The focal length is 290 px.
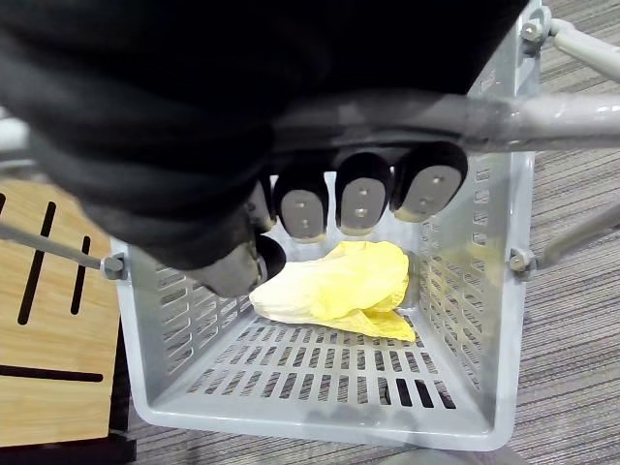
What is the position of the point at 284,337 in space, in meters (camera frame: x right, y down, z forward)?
(-0.020, 0.103, 0.324)

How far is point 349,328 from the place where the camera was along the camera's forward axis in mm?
327

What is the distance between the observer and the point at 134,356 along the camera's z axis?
0.222 metres

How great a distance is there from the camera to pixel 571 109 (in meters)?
0.066

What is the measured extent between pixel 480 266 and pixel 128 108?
21.5 cm

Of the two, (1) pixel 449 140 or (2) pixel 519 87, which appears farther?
(2) pixel 519 87

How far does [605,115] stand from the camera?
0.214 feet

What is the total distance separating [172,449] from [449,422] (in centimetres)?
66.7

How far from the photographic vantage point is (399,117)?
0.227 feet

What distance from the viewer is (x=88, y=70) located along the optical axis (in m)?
0.040

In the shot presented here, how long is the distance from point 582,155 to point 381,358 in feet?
2.095

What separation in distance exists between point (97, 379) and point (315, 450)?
0.519 meters

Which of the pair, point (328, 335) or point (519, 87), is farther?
point (328, 335)

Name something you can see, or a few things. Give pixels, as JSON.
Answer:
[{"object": "pale yellow cabbage", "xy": [339, 283]}]

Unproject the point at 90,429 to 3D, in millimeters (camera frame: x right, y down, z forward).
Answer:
(-458, 401, 628)

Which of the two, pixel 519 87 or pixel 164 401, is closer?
pixel 519 87

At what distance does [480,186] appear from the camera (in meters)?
0.193

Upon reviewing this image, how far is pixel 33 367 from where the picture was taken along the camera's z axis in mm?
571
